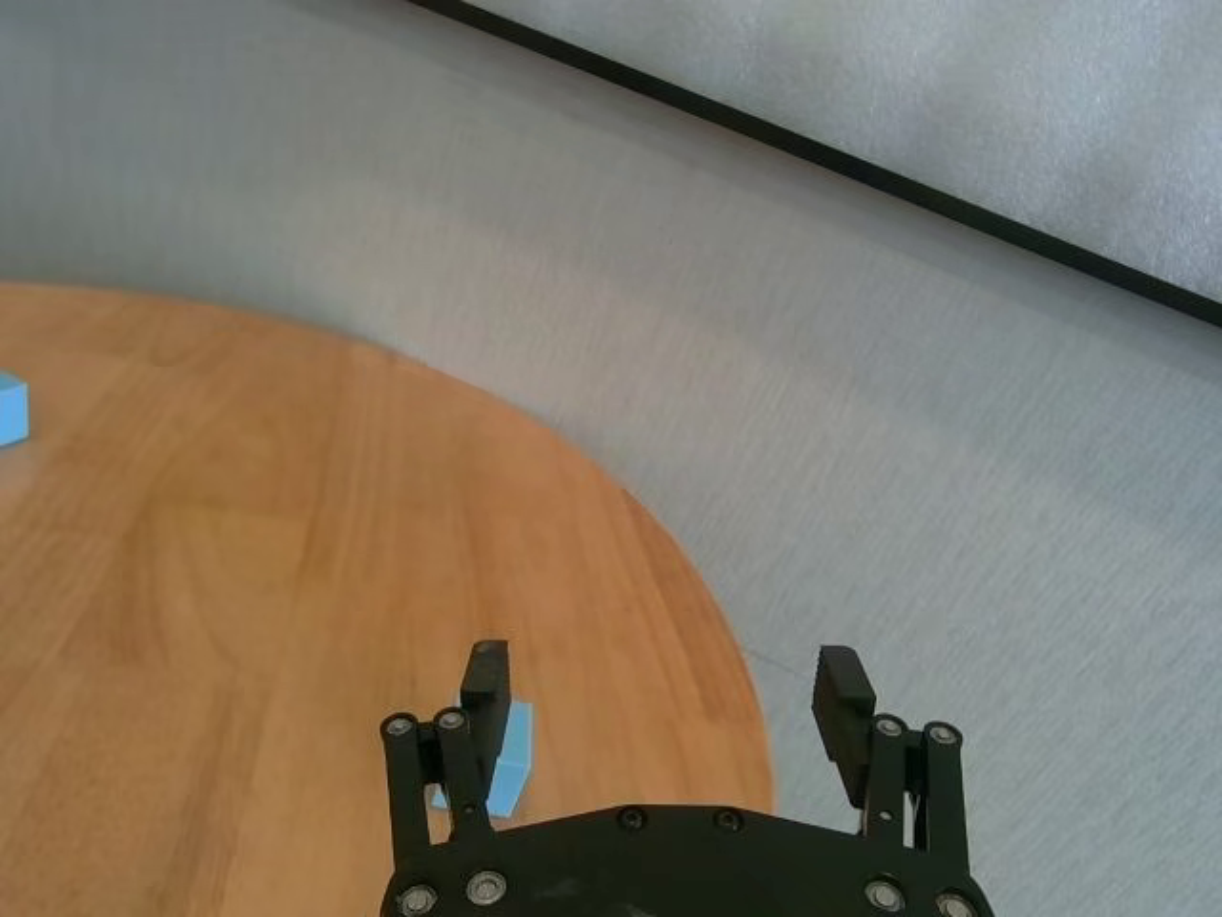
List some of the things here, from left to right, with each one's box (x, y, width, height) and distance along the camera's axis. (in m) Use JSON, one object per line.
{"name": "blue block", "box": [0, 371, 29, 76], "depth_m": 0.354}
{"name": "blue block", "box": [432, 701, 101, 117], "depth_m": 0.272}

